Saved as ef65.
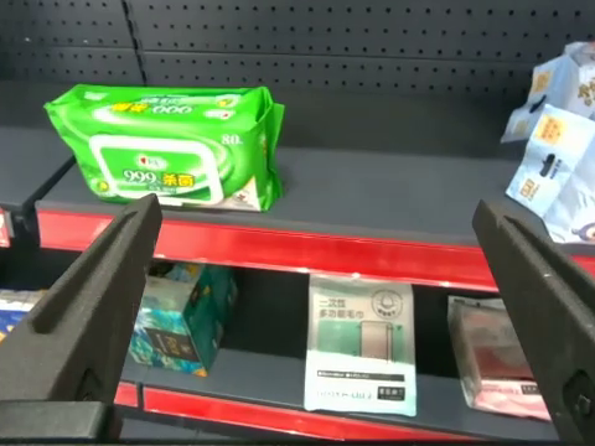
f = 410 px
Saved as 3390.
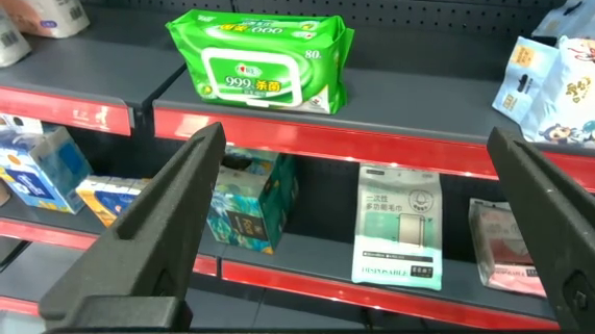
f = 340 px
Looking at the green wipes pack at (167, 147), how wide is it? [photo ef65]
The green wipes pack at (167, 147) measures 10.9 centimeters across.

